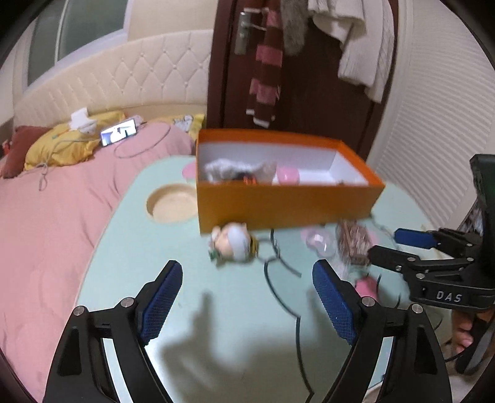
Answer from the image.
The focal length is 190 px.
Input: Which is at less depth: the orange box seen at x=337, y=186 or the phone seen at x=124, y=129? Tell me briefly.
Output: Closer: the orange box
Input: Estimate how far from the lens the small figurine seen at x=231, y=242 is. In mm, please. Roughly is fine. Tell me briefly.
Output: The small figurine seen at x=231, y=242 sits about 162 millimeters away.
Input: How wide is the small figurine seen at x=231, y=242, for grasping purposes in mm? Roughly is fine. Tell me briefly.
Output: My estimate is 46 millimeters.
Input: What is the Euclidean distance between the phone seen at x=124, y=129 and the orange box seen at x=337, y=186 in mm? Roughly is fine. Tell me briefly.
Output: It's about 793 millimeters.
